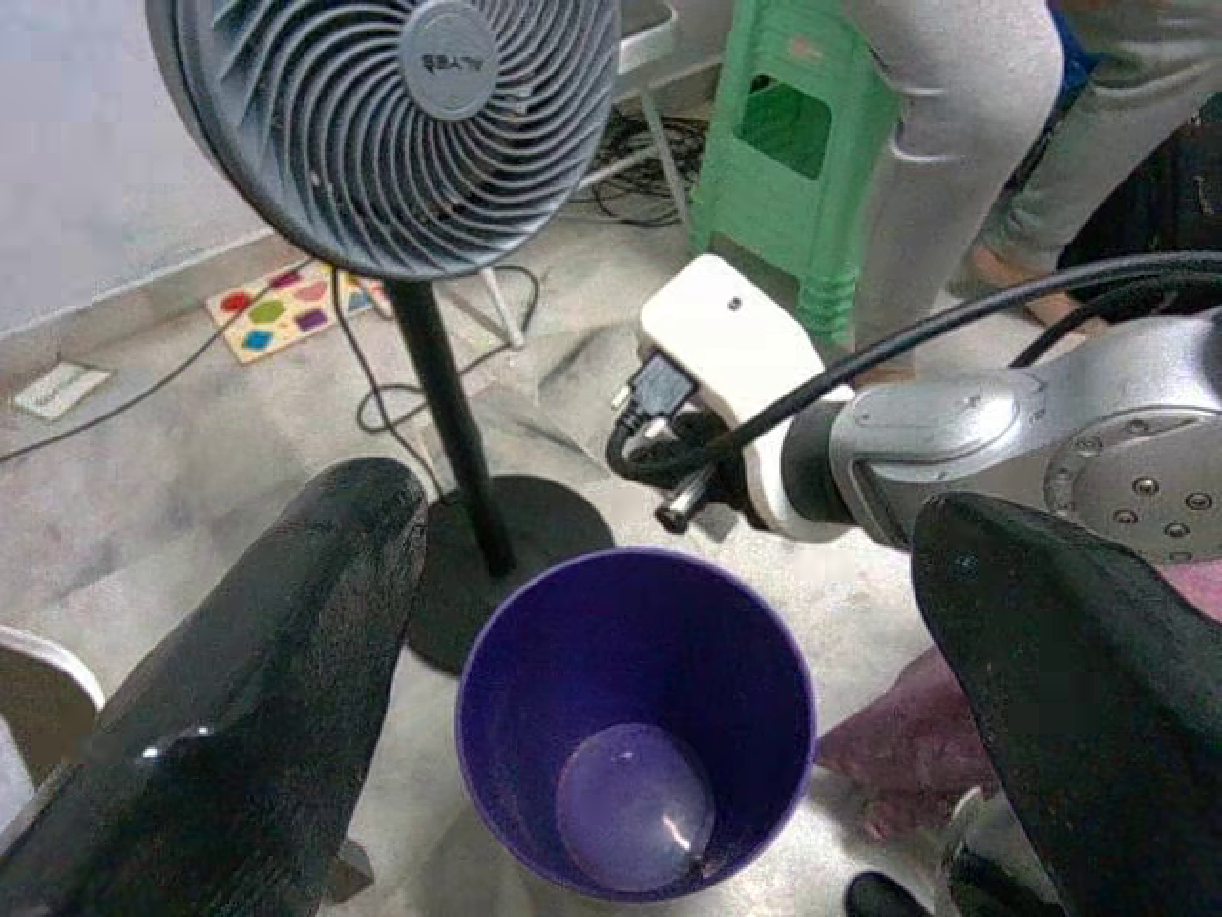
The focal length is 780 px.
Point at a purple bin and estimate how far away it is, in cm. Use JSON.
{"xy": [638, 702], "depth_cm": 81.4}
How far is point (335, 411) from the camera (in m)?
1.137
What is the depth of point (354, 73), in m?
0.393
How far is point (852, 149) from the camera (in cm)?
100.9
